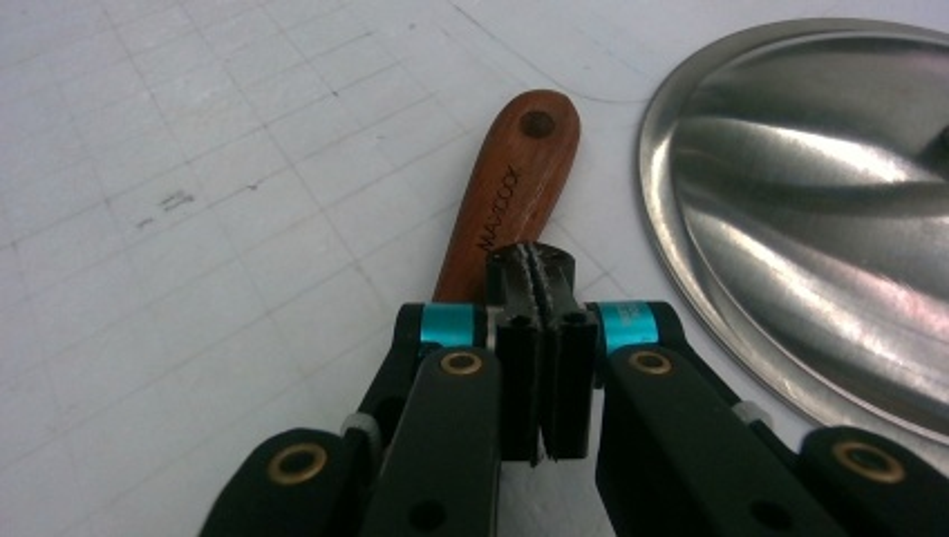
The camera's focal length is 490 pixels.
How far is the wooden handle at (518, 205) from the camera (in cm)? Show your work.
Physical size ≈ 1.8 cm
Opposite edges: (468, 185), (547, 217)
Size in pixels = √((547 − 468)² + (217 − 185)²) = 85 px
Depth = focal length × physical size ÷ size in pixels = 490 × 1.8 ÷ 85 = 10.4 cm
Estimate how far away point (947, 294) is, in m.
0.108
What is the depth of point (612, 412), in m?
0.066
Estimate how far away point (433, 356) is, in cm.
6.8
